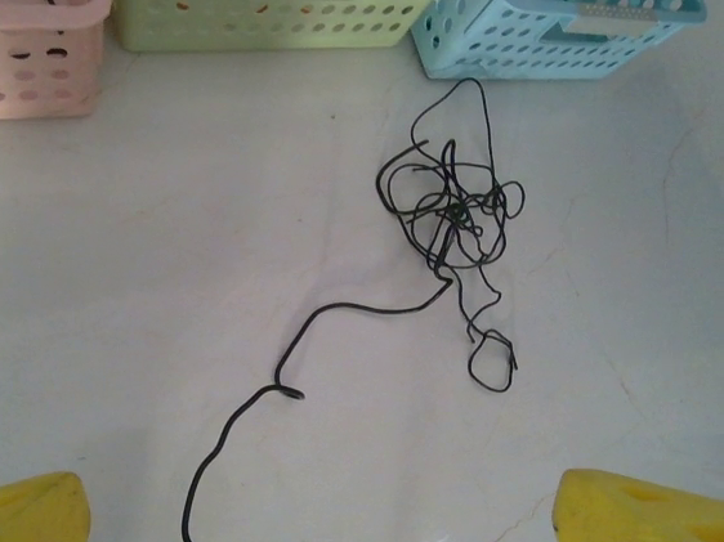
Which sideways direction, as seen in the image, moves the gripper away from the blue basket at (487, 39)? left
The pink basket at (12, 58) stays put while the blue basket at (487, 39) is moved to it. Is that move closer to the camera or farther from the camera? closer
Determine whether the pink basket at (12, 58) lies to the right or left of the gripper in image coordinates. left
Which horizontal direction must the pale green basket at (150, 25) itself travel to be centred in the picture? right
Would a 10 cm forward shift leave the gripper's fingertips beyond the pale green basket at (150, 25)? Answer yes or no. No.
